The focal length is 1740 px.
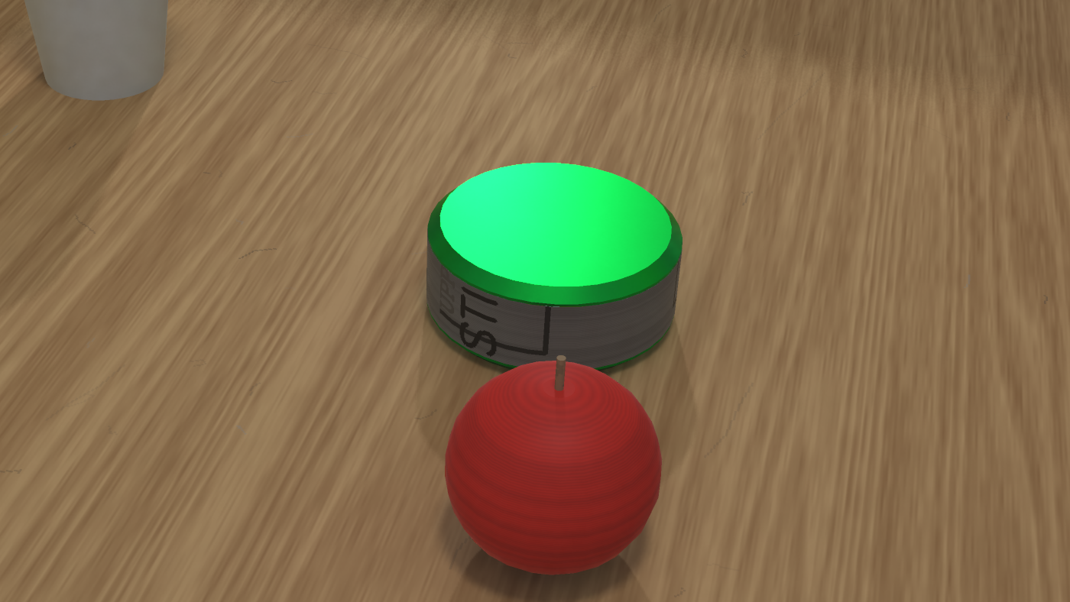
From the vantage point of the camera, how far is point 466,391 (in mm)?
557

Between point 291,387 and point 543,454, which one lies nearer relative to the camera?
point 543,454

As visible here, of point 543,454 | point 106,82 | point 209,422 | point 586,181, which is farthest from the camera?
point 106,82

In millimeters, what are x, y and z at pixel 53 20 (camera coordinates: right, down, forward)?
(-188, -110, 679)

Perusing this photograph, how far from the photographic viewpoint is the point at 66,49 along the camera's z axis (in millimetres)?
687

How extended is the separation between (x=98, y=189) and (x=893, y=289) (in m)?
0.293

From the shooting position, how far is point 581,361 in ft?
1.835

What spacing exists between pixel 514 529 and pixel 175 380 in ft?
0.483

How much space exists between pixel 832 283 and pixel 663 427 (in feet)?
0.352

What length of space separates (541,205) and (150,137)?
7.14 inches

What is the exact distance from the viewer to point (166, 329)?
576 millimetres

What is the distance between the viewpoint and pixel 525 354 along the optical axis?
55.7 centimetres

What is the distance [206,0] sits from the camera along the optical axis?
0.783 metres

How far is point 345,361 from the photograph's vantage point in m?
0.567

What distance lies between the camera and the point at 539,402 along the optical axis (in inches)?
18.31

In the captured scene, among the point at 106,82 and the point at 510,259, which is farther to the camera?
the point at 106,82

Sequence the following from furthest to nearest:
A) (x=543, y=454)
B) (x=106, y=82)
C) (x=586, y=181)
1. (x=106, y=82)
2. (x=586, y=181)
3. (x=543, y=454)

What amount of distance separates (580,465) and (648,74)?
1.058ft

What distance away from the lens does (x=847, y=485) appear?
1.733 ft

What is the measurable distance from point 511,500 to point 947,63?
0.395 m

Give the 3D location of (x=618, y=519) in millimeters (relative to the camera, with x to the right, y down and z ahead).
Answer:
(22, 58, 464)

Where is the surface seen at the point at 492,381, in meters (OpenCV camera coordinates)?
(-0.012, 0.022, 0.481)
